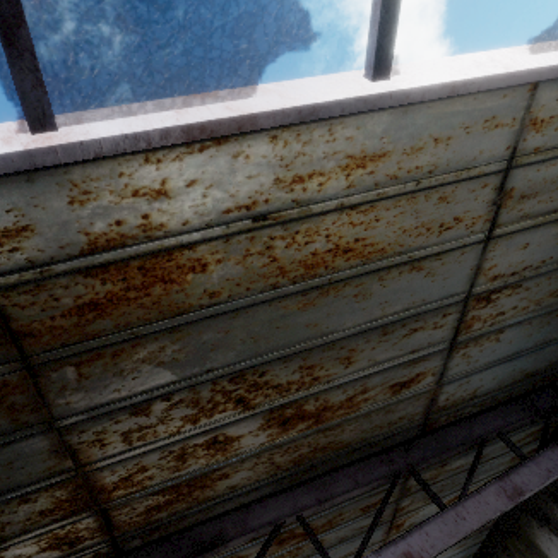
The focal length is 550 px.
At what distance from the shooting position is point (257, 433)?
372 cm

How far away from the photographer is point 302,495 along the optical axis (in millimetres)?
4321

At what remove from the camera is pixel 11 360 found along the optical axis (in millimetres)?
2544

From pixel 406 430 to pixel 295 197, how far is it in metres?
2.78

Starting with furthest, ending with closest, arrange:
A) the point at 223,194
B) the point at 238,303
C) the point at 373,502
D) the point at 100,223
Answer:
the point at 373,502
the point at 238,303
the point at 223,194
the point at 100,223

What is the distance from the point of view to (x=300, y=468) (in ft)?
14.0

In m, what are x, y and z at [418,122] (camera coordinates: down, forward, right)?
(-0.73, 2.73, 0.67)

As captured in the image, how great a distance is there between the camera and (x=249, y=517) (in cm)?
416

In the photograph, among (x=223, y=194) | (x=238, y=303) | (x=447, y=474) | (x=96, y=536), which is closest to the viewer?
(x=223, y=194)

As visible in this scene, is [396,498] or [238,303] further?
[396,498]

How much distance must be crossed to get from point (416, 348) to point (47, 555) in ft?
9.67

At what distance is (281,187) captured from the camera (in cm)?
261

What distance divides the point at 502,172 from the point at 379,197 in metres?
0.81

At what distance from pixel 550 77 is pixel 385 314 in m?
1.53

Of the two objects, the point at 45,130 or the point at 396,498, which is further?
the point at 396,498

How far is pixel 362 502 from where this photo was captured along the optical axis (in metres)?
5.18

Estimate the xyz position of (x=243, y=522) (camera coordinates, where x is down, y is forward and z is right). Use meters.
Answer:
(1.93, 4.13, -0.28)

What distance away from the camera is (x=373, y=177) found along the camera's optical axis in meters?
2.81

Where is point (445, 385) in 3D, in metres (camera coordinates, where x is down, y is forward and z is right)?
(0.89, 4.43, 1.39)

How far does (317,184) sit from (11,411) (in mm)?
1890

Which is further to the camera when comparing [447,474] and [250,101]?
[447,474]

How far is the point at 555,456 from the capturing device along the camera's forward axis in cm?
463

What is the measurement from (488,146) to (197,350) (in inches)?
75.0
